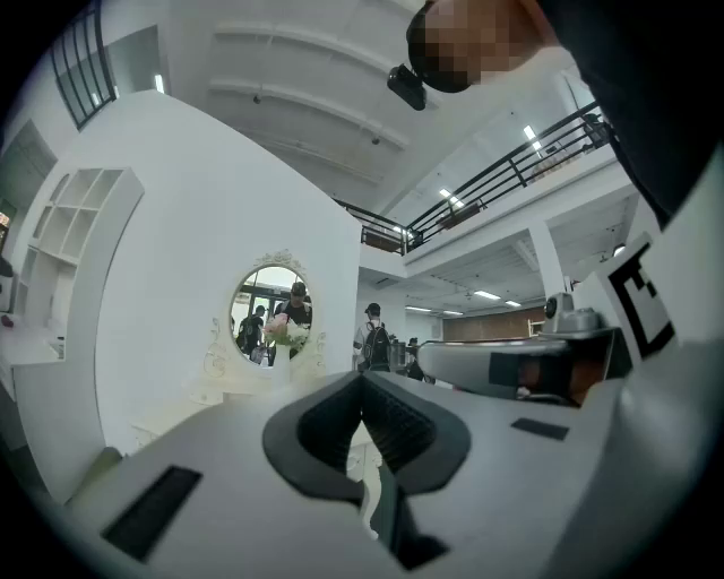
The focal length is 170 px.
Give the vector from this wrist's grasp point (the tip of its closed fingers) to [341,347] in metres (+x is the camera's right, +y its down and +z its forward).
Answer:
(-0.103, 0.268, 0.817)

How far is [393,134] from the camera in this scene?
2.74m

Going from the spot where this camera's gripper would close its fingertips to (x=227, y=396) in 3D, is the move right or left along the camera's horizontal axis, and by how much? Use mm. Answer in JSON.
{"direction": "left", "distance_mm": 569}

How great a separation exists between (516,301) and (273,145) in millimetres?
7273

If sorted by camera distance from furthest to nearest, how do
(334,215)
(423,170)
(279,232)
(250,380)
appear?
1. (423,170)
2. (334,215)
3. (279,232)
4. (250,380)

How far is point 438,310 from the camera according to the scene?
453.0cm

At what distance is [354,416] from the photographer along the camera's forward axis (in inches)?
3.69

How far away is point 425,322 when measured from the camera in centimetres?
469.1

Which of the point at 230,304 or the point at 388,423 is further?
the point at 230,304

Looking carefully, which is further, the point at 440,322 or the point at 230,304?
the point at 440,322

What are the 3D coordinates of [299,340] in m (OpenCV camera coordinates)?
(-0.290, 0.250, 0.801)

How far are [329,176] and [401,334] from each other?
437.5 cm

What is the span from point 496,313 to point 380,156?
17.103 feet

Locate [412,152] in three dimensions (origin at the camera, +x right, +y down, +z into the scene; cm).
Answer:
(117.7, -300.9, 302.5)

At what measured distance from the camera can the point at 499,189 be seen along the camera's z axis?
1.67m

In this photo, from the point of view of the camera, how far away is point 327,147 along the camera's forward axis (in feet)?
10.69

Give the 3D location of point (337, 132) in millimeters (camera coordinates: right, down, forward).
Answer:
(-436, -3390, 2890)

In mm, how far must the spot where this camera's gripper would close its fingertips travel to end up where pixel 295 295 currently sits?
857

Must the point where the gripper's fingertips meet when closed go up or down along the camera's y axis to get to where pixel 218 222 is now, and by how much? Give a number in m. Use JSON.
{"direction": "up", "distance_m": 0.441}

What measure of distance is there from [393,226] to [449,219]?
1.14 meters

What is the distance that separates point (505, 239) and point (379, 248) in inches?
79.09

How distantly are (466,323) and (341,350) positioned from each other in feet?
17.21

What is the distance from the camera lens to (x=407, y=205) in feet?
13.75

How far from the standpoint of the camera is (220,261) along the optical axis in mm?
748

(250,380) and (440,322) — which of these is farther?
(440,322)

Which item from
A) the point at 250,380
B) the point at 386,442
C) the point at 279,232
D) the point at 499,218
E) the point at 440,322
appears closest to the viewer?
the point at 386,442

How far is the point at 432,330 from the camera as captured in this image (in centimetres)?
473.9
